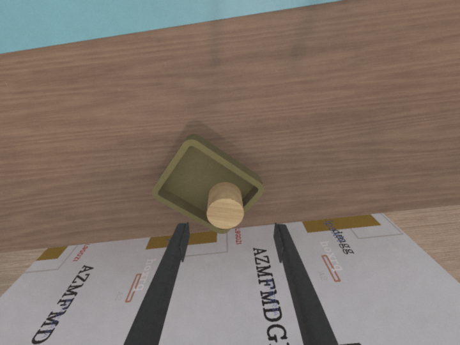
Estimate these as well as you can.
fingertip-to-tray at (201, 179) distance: 12.6 cm
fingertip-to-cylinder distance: 9.2 cm
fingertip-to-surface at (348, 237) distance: 41.0 cm
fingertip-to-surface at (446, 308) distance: 38.9 cm
